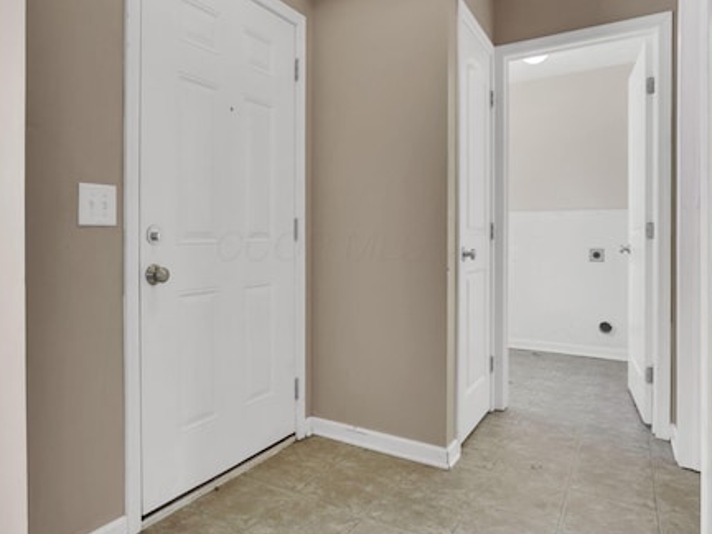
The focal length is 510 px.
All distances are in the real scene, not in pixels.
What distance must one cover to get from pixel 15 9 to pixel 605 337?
14.5 feet

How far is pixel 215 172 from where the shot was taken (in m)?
1.98

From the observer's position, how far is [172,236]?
5.88 ft

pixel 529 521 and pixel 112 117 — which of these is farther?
pixel 529 521

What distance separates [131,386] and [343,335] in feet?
3.66

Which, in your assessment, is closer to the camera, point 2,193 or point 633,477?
point 2,193

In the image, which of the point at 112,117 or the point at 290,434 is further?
the point at 290,434

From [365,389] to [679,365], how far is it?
4.75 feet

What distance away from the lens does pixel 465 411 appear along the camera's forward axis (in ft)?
8.43

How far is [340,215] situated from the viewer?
8.21 feet

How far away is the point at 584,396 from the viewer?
3.33 meters

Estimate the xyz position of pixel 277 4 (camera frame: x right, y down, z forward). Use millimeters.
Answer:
(-364, -1209, 2272)

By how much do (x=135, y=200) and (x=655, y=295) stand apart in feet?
8.18

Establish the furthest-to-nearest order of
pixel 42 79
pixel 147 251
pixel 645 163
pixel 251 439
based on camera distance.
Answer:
pixel 645 163 → pixel 251 439 → pixel 147 251 → pixel 42 79

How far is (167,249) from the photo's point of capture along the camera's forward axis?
1.77m

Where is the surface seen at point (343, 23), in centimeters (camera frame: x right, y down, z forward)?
(-7, -119, 244)

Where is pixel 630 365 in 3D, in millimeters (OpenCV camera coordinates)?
(1713, 611, 3379)

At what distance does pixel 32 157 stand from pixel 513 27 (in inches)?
102

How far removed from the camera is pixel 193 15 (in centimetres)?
185

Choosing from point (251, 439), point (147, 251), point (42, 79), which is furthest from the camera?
point (251, 439)

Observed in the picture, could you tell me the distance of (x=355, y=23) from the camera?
2.41 metres

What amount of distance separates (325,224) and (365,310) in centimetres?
47

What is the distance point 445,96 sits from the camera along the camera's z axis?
2216mm
